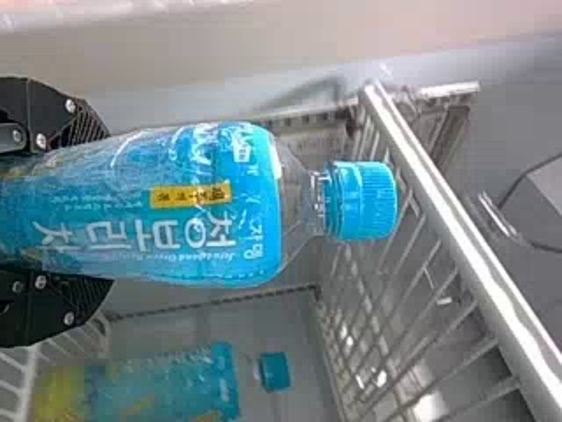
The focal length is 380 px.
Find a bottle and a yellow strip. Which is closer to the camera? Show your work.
Bottle: pixel (204, 384), depth ≈ 29.3 cm
Yellow strip: pixel (167, 197), depth ≈ 10.2 cm
Comparison: 10.2 < 29.3
Closer to the camera: yellow strip
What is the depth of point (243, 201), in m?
0.10
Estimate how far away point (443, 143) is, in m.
0.33
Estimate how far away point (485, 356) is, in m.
0.46
